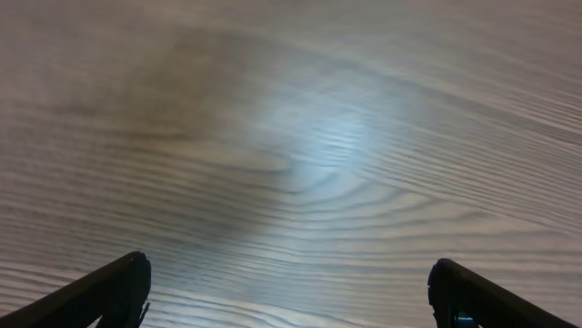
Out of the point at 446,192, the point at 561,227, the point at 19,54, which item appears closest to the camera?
the point at 19,54

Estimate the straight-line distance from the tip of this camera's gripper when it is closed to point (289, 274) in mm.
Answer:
159

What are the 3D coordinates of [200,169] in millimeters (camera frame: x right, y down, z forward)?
(-69, 3, 225)

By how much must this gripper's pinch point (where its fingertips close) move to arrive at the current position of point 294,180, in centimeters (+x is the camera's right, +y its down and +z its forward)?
(0.3, -2.1, 14.1)

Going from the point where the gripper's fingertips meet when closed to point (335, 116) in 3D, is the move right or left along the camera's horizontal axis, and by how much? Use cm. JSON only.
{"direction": "right", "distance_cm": 3.5}

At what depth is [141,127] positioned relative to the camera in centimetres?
21.5

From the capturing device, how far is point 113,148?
21.4cm

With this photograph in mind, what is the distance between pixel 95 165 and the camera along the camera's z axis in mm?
213

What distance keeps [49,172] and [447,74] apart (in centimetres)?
31.6

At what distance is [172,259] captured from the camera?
22.9cm

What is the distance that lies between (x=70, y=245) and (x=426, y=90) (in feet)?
0.990

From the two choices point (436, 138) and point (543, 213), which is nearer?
point (436, 138)

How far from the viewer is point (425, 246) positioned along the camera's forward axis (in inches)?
10.19

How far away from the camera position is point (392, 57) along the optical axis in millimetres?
236

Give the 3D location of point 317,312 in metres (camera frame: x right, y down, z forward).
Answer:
(0.022, 0.126, 0.251)

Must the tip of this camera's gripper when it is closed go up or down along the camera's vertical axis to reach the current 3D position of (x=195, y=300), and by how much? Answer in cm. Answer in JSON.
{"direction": "down", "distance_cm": 7.5}

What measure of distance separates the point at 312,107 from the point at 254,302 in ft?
0.541

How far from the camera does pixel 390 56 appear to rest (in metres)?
0.236

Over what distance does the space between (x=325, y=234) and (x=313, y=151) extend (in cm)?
6.9

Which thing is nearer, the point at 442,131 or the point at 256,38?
the point at 256,38

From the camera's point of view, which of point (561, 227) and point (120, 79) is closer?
point (120, 79)

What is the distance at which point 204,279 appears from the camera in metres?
0.234

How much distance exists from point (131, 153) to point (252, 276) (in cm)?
13.3

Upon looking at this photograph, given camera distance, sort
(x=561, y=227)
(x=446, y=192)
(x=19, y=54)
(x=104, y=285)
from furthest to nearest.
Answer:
1. (x=561, y=227)
2. (x=446, y=192)
3. (x=19, y=54)
4. (x=104, y=285)

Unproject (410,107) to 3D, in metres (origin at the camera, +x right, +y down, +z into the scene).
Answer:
(0.098, -0.047, 0.243)

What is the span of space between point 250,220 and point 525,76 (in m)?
0.267

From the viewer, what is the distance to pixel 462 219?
0.261 m
